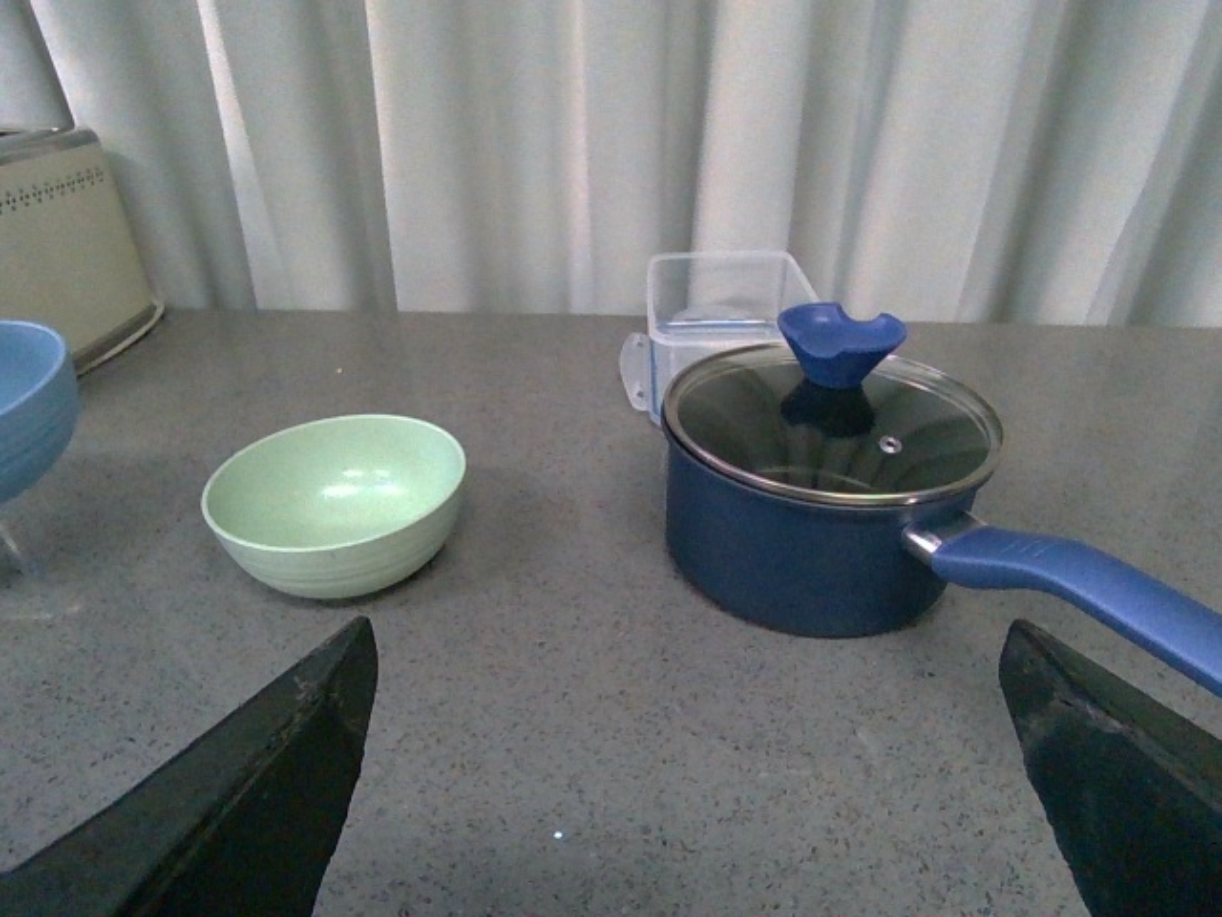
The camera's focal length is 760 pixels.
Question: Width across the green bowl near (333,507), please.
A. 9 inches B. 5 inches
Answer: B

